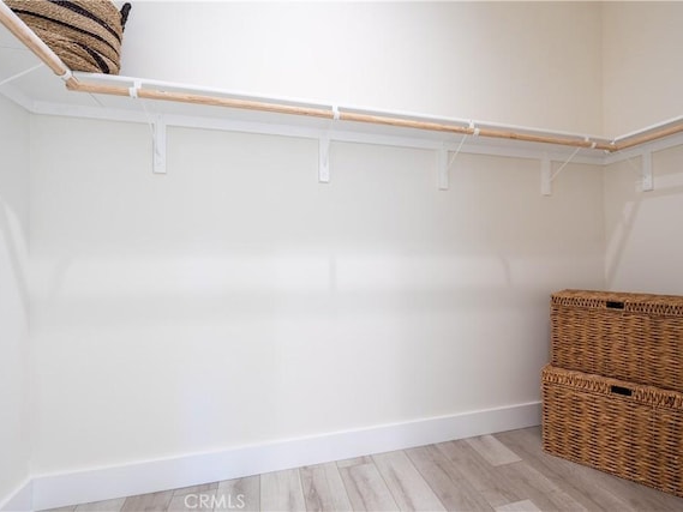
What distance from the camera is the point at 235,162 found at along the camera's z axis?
1.54 meters

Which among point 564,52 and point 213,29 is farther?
point 564,52

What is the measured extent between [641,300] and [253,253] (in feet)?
5.61

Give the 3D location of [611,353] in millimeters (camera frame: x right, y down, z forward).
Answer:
(1235, 444, 1497)

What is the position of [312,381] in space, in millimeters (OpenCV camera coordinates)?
(-130, 589, 1598)

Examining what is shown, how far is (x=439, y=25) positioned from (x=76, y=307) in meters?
2.17

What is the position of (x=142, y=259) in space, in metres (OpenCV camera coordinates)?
(-0.81, 0.01, 1.44)

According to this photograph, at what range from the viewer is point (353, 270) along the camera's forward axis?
1653 mm

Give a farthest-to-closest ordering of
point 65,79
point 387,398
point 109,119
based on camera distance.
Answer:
point 387,398 → point 109,119 → point 65,79

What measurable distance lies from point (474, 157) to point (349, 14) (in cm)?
96

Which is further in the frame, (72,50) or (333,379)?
(333,379)

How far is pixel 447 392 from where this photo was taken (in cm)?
176

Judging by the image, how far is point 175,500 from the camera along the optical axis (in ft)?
4.46

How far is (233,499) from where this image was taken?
53.7 inches

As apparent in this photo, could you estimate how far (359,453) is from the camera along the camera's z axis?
1.62 m

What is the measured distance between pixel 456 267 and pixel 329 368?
84cm

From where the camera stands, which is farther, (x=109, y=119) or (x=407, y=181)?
(x=407, y=181)

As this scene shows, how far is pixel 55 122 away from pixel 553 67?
2.52 m

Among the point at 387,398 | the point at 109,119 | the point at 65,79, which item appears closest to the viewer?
the point at 65,79

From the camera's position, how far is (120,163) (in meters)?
1.43

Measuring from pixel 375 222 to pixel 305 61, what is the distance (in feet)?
2.76

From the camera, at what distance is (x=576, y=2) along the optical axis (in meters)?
1.99

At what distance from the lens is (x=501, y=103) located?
1.89 meters
